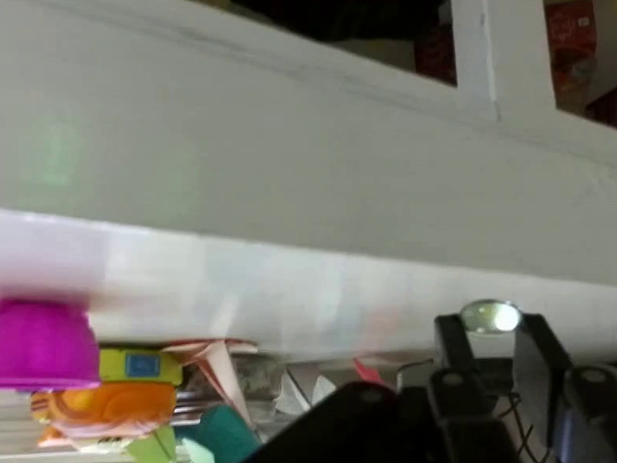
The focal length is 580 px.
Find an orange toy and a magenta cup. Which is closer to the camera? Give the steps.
Orange toy: pixel (116, 409), depth ≈ 37.5 cm
Magenta cup: pixel (24, 346), depth ≈ 23.2 cm
Comparison: 23.2 < 37.5
Closer to the camera: magenta cup
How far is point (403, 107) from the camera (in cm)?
21.6
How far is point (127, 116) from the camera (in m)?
0.160
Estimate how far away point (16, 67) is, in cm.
14.8
